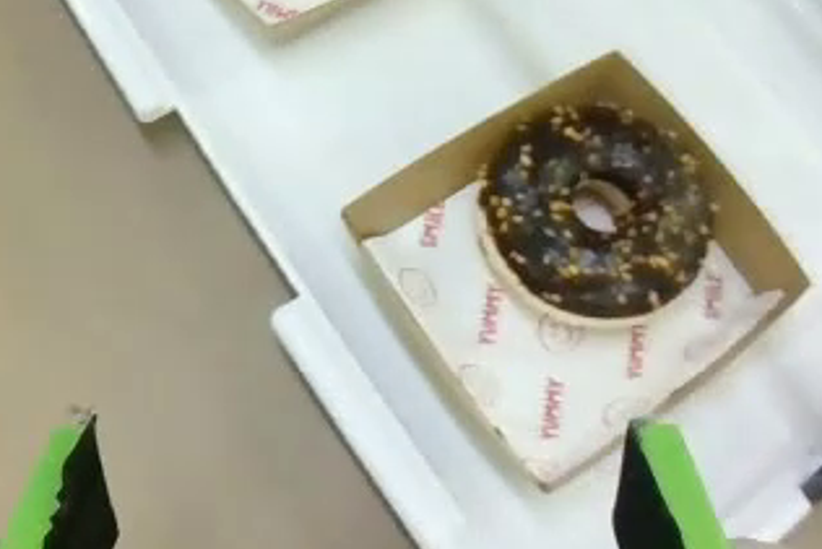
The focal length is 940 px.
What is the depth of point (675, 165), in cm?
36.1
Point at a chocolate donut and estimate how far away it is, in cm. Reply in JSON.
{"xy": [586, 274], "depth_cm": 33.6}
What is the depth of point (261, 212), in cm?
38.0
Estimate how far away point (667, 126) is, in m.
0.376
